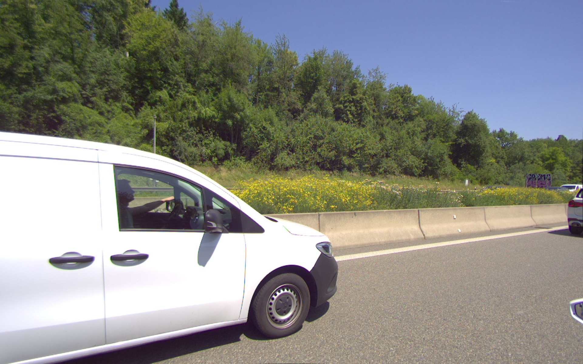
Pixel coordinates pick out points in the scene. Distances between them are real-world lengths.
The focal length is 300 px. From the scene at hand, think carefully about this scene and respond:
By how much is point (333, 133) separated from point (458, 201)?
28.2 meters

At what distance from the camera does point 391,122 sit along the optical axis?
1997 inches

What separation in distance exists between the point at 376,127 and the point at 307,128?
1443cm

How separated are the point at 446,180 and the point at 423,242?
158ft

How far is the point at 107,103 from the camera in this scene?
106 feet

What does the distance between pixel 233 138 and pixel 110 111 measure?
1341cm

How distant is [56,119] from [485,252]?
36.9 metres

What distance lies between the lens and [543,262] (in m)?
5.92

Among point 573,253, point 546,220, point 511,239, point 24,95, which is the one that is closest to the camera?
point 573,253

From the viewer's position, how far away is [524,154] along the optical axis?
79047 mm

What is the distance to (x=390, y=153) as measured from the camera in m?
47.9

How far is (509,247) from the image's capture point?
7.28 metres

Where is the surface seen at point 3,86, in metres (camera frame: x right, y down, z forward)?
(-24.70, -8.00, 25.47)

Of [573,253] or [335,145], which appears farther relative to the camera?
[335,145]

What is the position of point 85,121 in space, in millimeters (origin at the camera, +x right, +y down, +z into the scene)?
(-20416, -5952, 29294)

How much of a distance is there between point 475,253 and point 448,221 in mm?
2825

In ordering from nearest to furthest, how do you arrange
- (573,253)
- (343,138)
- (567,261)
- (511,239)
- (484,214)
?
(567,261)
(573,253)
(511,239)
(484,214)
(343,138)

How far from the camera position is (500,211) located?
11.1 meters

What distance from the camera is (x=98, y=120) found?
30198mm

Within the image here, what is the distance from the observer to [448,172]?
5382cm

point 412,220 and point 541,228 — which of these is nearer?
point 412,220

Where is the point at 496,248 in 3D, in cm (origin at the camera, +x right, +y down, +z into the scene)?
(491, 149, 723)

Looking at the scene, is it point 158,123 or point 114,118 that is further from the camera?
point 114,118
